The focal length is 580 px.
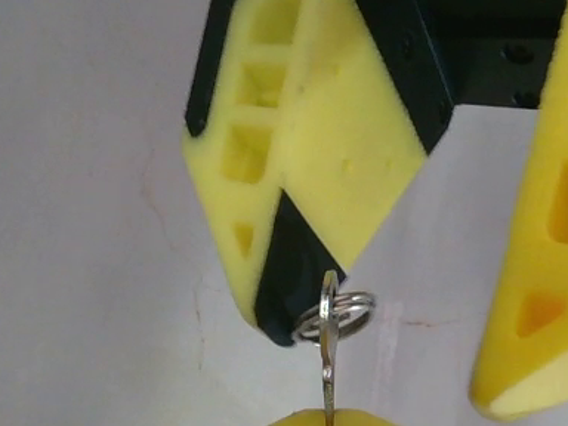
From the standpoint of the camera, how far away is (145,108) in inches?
11.07

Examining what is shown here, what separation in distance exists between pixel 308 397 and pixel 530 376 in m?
0.205

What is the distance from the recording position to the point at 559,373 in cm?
6.7

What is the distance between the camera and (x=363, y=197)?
0.371 ft

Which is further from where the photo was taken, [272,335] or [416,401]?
[416,401]

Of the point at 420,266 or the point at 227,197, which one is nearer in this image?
the point at 227,197

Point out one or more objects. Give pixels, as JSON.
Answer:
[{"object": "small silver key", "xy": [330, 376]}]

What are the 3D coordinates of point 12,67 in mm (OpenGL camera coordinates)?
(-121, 65, -268)

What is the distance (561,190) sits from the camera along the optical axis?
6.8 cm

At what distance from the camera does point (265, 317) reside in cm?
9.3

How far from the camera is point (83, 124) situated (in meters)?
0.269

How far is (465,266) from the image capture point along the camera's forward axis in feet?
1.011

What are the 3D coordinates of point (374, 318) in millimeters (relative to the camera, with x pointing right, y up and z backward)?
(45, -52, -282)

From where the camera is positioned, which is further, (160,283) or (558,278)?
(160,283)

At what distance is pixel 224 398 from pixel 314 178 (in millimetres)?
175

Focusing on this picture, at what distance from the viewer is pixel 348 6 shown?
0.330 feet

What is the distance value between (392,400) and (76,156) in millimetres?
183

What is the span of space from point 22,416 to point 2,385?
0.014 m
